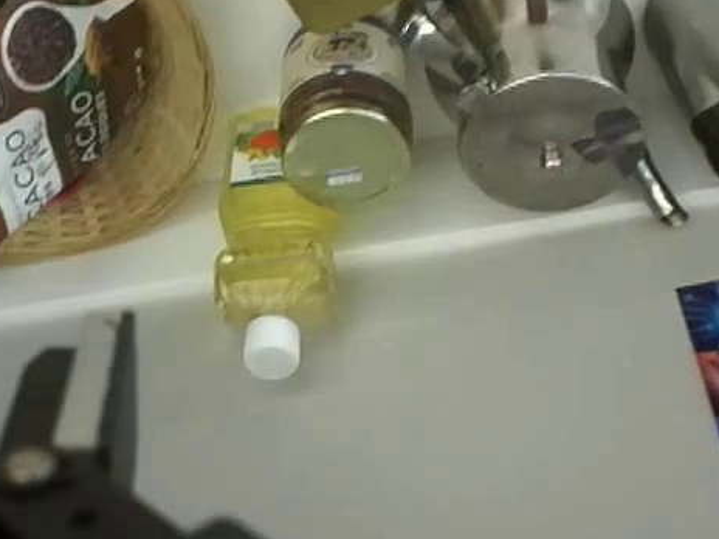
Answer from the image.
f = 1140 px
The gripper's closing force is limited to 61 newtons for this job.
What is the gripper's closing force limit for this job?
61 newtons.
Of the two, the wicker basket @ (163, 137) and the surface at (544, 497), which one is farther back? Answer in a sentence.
For the wicker basket @ (163, 137) versus the surface at (544, 497), the deeper object is the wicker basket @ (163, 137).
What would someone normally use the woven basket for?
It is normally used for holding or storing items, such as packets of food.
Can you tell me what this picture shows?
A gripper is near a pale surface where a bottle of yellow liquid, a lidded jar, shiny metal pots and a wicker basket holding cacao packages are placed.
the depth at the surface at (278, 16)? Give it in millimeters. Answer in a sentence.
Measured from the camera, the surface at (278, 16) is 710mm away.
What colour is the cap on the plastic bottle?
The bottle's cap is white.
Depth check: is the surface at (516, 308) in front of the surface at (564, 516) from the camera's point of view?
No.
